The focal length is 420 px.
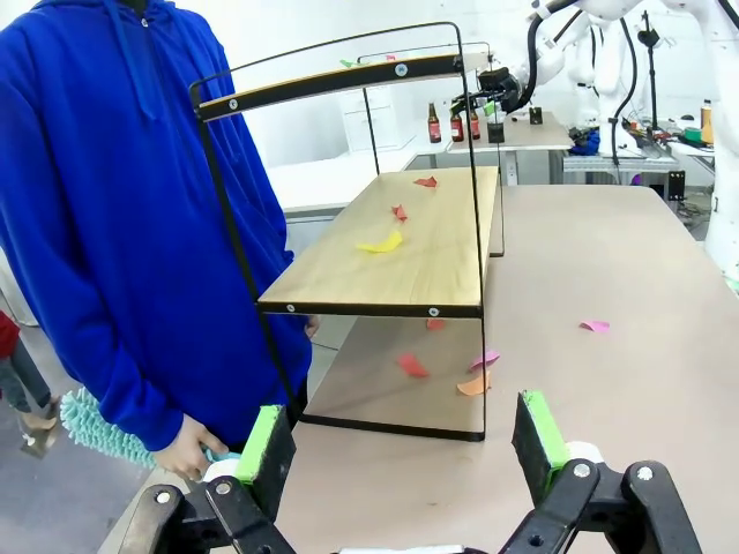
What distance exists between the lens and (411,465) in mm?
376

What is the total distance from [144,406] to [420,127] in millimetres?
2506

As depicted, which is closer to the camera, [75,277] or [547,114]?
[75,277]

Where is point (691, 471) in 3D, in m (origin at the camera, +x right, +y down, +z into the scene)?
(0.298, 0.176, 0.283)

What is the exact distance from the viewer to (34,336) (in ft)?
8.33

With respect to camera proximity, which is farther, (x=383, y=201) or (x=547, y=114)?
(x=547, y=114)

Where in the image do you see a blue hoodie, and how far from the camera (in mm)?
[128, 221], 457 mm

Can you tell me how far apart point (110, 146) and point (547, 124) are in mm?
2463

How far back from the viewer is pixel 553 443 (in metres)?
0.11

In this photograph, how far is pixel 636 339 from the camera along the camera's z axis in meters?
0.46

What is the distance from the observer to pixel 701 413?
13.12 inches

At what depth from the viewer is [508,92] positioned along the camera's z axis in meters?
0.84

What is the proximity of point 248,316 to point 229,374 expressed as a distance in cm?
9.2

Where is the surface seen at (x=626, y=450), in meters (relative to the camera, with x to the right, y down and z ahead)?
(0.243, 0.161, 0.330)

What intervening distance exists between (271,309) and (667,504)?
342 millimetres

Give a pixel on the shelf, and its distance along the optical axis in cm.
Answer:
(393,260), 40.0 cm

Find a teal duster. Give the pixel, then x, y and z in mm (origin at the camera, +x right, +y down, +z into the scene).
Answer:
(87, 420), at (-439, 210, 515)

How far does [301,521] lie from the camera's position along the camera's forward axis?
33.8 centimetres

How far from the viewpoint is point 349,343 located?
0.57 metres

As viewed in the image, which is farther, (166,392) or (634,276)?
(634,276)
